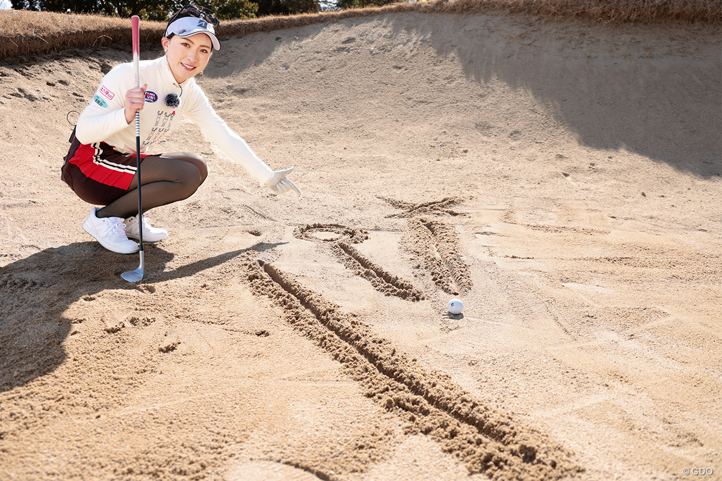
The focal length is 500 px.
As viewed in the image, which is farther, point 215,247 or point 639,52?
point 639,52

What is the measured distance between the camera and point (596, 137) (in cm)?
631

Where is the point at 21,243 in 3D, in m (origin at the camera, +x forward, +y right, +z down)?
(3.28, -2.25, 0.02)

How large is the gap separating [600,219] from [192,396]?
371cm

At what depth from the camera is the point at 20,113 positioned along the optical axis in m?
5.54

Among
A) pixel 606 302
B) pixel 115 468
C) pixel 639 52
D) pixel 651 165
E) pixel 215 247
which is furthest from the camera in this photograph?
pixel 639 52

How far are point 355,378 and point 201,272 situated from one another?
1417 mm

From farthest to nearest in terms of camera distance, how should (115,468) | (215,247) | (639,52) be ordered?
(639,52)
(215,247)
(115,468)

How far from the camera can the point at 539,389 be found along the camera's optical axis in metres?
2.13

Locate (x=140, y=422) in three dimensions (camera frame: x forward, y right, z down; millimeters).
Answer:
(1897, -844, 696)

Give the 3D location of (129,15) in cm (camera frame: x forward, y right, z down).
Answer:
(1092, -509, -495)

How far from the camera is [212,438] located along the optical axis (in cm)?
184

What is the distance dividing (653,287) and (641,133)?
401 cm

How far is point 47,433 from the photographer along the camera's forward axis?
1.81m

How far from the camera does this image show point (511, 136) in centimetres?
648

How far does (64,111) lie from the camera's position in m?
6.00

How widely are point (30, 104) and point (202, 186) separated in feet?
9.02

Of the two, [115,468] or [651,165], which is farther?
[651,165]

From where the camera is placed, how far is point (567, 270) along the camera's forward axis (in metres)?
3.34

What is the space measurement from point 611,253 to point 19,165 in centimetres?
516

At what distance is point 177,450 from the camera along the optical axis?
5.83 feet

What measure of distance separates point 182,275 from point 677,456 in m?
2.67
